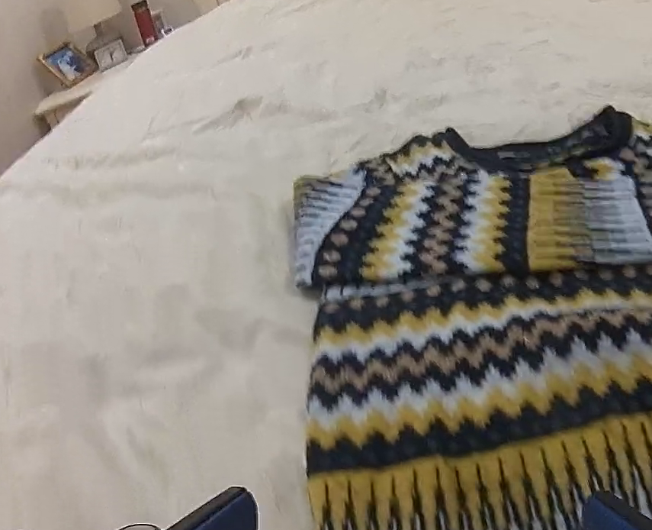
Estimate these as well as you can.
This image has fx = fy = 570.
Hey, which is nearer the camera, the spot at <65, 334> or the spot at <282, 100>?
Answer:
spot at <65, 334>
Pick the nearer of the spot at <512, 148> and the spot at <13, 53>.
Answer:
spot at <512, 148>
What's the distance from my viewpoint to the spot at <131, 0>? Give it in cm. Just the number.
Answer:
182.9
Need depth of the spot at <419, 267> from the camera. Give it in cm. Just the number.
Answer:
38.2
